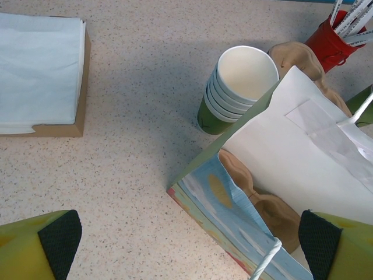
the pulp carrier seen at (262, 201) left/right from fingers: 12 cm to the right
the pulp carrier seen at (262, 201) observed depth: 37 cm
